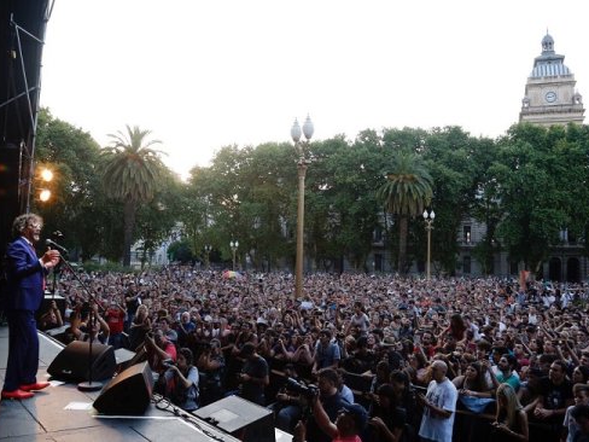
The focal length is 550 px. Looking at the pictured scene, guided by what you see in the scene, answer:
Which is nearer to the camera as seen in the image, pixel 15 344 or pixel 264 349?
pixel 15 344

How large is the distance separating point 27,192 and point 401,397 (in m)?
6.76

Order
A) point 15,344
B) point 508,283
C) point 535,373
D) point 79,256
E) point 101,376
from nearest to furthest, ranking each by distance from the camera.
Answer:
point 15,344
point 101,376
point 535,373
point 508,283
point 79,256

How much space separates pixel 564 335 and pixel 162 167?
37524 mm

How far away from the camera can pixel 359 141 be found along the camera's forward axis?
1935 inches

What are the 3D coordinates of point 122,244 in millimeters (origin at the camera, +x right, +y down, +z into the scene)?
(-15084, 2063, 48430)

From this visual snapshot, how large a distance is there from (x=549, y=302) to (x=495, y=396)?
17.0m

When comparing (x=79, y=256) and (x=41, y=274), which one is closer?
(x=41, y=274)

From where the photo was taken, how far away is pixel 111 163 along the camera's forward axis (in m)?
40.5

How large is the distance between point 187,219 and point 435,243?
2302 centimetres

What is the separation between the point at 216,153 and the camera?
55.8 metres

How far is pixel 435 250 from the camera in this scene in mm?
49096

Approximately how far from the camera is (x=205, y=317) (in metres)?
12.6

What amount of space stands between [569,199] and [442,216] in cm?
1007

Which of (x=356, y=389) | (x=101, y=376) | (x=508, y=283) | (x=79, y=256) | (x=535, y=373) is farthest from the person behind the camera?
(x=79, y=256)

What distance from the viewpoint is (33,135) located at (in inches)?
345

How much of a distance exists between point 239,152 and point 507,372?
162ft

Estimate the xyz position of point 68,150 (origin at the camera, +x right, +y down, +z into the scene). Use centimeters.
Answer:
(-1695, -530, 4148)

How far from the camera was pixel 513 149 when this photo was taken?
143 ft

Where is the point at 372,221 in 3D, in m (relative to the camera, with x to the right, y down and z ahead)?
(7.05, 0.05, 49.24)

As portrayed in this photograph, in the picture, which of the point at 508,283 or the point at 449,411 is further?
the point at 508,283

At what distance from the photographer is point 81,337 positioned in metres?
9.02

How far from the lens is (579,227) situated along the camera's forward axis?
140ft
